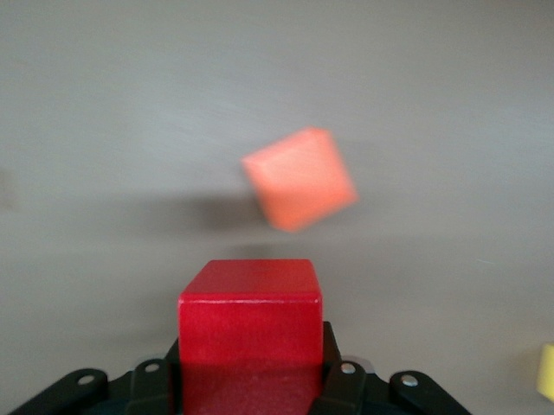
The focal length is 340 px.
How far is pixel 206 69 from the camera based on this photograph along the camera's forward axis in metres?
0.240

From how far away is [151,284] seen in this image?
10.07 inches

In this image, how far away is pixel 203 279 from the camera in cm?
13.2

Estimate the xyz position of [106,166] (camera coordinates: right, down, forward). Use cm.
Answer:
(-12.4, -3.2, 23.9)

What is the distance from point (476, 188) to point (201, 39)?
251 mm

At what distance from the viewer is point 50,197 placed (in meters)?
0.237

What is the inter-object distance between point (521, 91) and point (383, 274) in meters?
0.192

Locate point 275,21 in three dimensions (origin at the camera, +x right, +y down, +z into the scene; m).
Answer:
(-0.003, -0.138, 0.242)

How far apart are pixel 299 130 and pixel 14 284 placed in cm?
23.7

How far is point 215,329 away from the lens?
11.5 cm

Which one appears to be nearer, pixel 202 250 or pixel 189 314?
pixel 189 314

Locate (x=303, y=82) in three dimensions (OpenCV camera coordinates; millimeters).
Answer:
(18, -96, 250)

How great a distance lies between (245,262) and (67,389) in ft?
0.270

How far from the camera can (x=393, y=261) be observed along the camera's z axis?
283 millimetres

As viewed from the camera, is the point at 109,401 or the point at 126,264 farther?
the point at 126,264

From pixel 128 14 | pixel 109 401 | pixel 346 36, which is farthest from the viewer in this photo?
pixel 346 36

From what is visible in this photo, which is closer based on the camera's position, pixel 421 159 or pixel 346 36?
pixel 346 36

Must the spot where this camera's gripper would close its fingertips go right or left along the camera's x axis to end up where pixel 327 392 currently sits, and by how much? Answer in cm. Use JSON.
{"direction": "right", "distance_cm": 2.4}

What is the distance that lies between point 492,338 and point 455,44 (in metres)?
0.261

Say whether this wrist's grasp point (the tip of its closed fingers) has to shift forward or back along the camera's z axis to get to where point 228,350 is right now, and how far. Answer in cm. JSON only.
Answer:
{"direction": "back", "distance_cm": 4.9}

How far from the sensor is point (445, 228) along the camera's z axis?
285 millimetres

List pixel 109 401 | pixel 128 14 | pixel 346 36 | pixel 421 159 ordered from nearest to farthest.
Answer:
1. pixel 109 401
2. pixel 128 14
3. pixel 346 36
4. pixel 421 159

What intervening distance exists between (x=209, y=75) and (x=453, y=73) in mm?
191

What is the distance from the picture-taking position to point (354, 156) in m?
0.265

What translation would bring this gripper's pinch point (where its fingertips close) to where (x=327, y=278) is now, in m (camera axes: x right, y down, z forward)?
(0.050, -0.007, 0.112)

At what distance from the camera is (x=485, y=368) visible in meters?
0.312

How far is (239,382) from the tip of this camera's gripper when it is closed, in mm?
48
